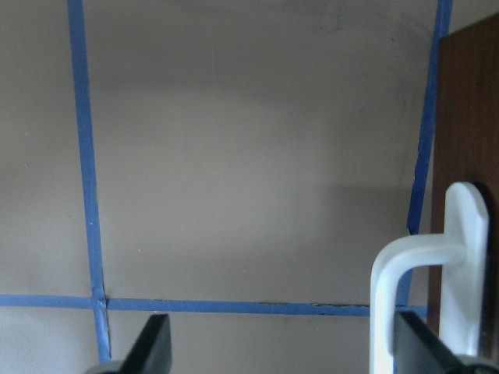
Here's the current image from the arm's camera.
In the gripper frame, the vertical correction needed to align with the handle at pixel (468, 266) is 21 millimeters up.
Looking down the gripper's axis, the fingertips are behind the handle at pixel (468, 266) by 11 millimeters.
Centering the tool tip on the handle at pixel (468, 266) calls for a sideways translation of 90 millimeters right.
